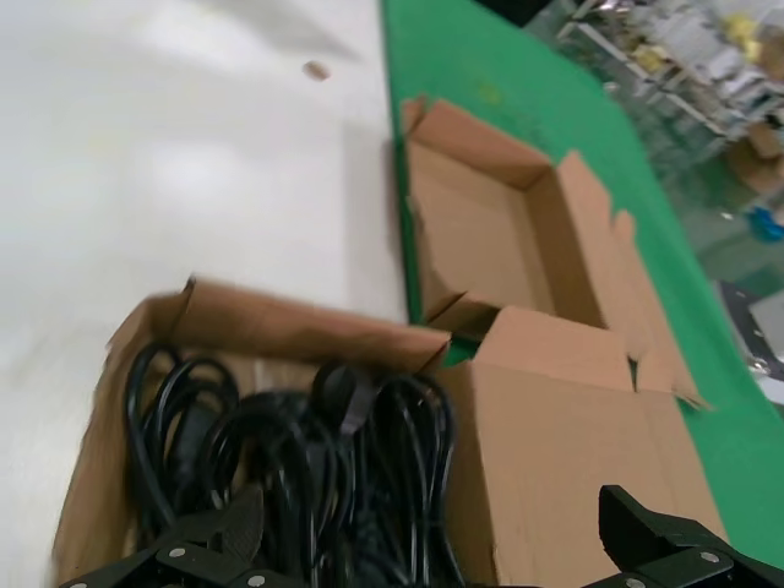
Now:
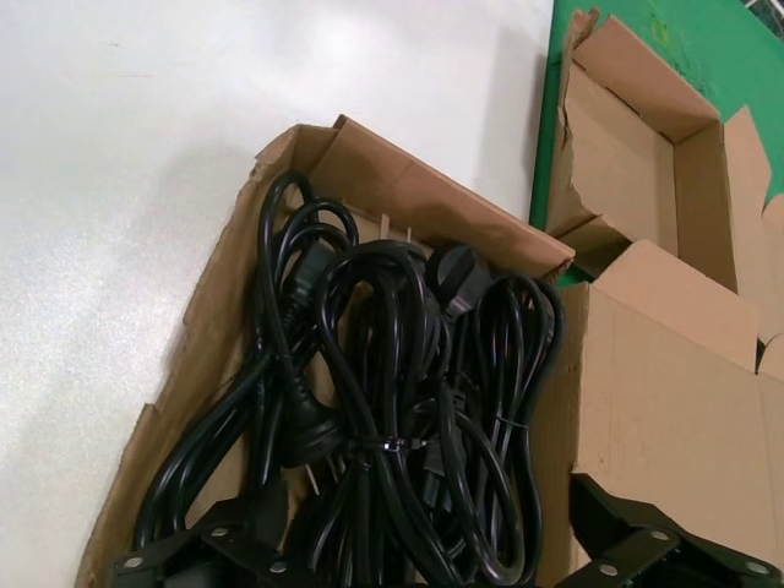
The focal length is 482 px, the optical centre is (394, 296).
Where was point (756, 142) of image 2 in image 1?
[589, 175]
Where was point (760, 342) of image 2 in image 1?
[631, 360]
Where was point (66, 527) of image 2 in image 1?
out of view
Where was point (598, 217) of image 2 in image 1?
[464, 295]
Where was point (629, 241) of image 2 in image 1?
[496, 309]
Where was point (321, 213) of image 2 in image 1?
[194, 369]
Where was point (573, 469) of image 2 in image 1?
[494, 551]
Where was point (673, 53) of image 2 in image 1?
[503, 108]
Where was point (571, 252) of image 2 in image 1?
[447, 336]
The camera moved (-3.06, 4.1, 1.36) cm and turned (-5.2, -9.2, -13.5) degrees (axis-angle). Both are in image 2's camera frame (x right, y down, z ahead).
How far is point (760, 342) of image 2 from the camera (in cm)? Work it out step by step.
In image 1: (631, 360)
Lens distortion: small
With the camera's turn undone = (631, 360) rotated by (5.2, 9.2, 13.5) degrees = (712, 388)
Parallax in x = 712 - 760 = -48 px
Pixels from centre = 712 - 394 = 318 px
Depth = (focal length × move right - pixels from centre × move ahead) / parallax = (482 × (-3.06) - 318 × 1.36) / (-48) = (-1474.92 - 432.48) / (-48) = -1907.4 / (-48) = 39.7 cm
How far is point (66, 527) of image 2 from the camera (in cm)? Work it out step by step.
In image 1: out of view, so can't triangulate
Estimated depth ≈ 19.3 cm
